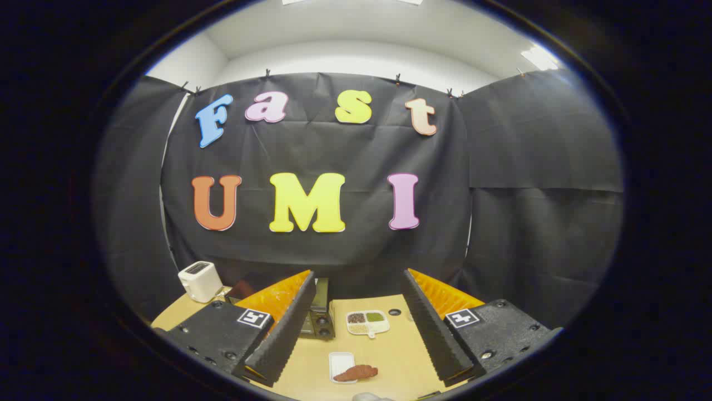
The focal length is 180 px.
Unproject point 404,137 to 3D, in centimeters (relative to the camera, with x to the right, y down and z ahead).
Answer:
(22.4, -38.4, 84.6)

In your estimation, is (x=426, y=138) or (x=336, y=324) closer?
(x=336, y=324)

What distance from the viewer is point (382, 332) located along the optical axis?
474mm

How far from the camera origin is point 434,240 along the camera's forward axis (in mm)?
875

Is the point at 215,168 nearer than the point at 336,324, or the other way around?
the point at 336,324

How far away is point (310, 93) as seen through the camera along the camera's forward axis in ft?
2.42

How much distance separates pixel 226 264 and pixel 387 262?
2.728 ft

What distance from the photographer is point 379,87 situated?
0.81 m

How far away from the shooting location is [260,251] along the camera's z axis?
0.72 meters

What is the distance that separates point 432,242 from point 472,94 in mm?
1112

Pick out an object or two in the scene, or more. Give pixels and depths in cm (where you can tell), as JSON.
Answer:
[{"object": "toaster oven", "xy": [319, 317], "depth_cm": 38.5}, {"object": "small white tray", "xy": [338, 361]}, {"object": "reddish-brown food", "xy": [356, 372]}]

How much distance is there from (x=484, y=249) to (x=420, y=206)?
48.6cm

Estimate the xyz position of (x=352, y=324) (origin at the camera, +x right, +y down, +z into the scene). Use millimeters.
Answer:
(-31, 523, 518)

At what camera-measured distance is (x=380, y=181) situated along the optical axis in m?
0.84

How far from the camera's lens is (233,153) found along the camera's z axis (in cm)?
68.9

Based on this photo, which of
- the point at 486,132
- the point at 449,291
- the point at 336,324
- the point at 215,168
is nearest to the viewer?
the point at 449,291

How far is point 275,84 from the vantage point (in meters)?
0.69

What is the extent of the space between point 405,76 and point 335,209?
1043mm
